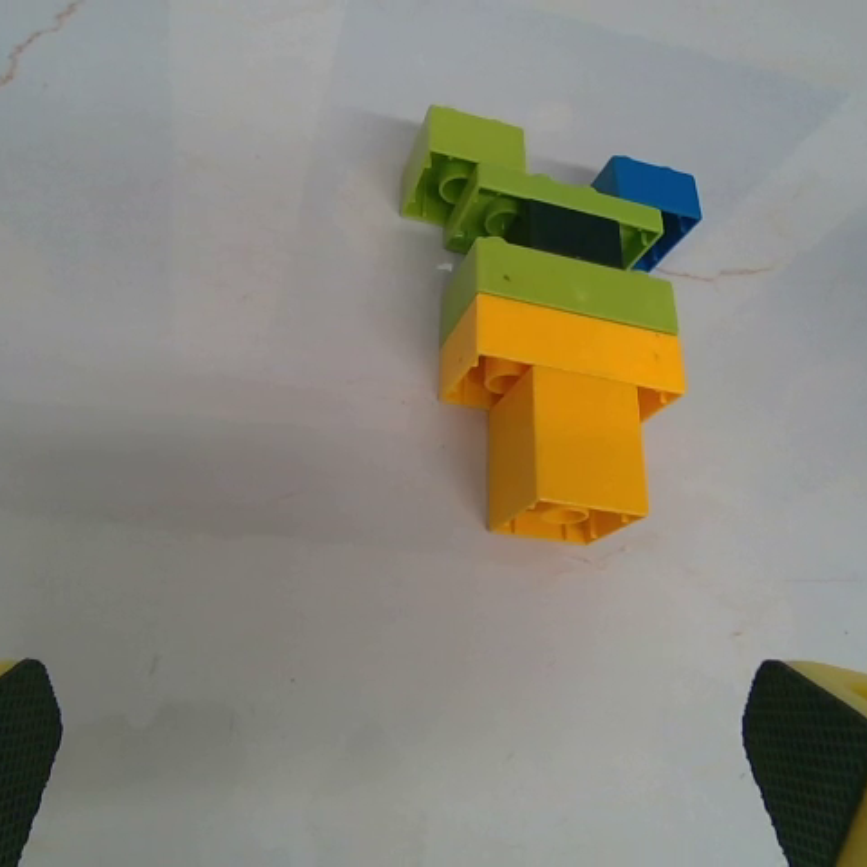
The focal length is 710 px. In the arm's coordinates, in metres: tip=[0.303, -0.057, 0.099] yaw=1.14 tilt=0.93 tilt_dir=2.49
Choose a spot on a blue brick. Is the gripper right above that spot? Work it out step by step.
Blue brick: at (651, 185)
Spot straight below the gripper: (300, 730)
Error right in the picture ≈ 0.100 m
Error up in the picture ≈ 0.163 m
Picture right, in the arm's axes = (cos(yaw), sin(yaw)) = (cos(1.14), sin(1.14)) = (0.418, 0.909)
Picture up, in the arm's axes = (-sin(yaw), cos(yaw)) = (-0.909, 0.418)
Move = error right × picture right + error up × picture up = 0.100 × (0.418, 0.909) + 0.163 × (-0.909, 0.418) = (-0.106, 0.159) m
New position = tip + move = (0.303, -0.057) + (-0.106, 0.159) = (0.197, 0.102) m
Distance to move = √((-0.106)² + 0.159²) = 0.191 m
Lined up (within 0.02 m)? 0.191 ≥ 0.02, so no
